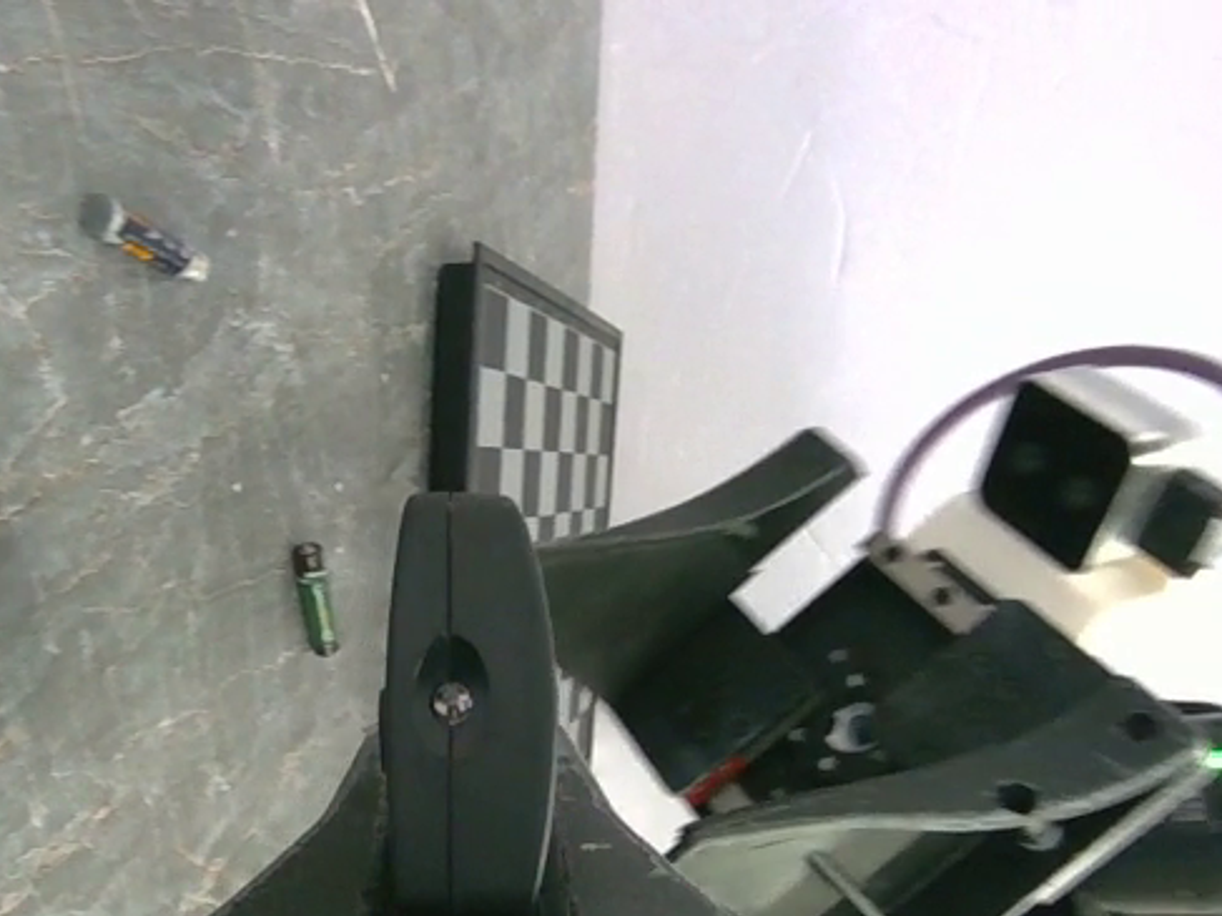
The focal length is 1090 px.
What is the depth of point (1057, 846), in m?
0.234
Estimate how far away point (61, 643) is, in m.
0.269
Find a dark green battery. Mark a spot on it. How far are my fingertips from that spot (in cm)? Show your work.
Where the fingertips would meet: at (472, 741), depth: about 14.9 cm
Dark green battery: at (314, 598), depth: about 38.6 cm
Forward = object depth - fingertip depth = 38.6 - 14.9 = 23.7 cm
Right of the fingertips: about -5.9 cm
Down from the fingertips: about -2.1 cm
Distance = sqrt(forward^2 + right^2 + down^2) = sqrt(23.7^2 + (-5.9)^2 + (-2.1)^2) = 24.5 cm
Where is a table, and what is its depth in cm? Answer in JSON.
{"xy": [247, 729], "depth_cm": 36.0}
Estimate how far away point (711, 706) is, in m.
0.301
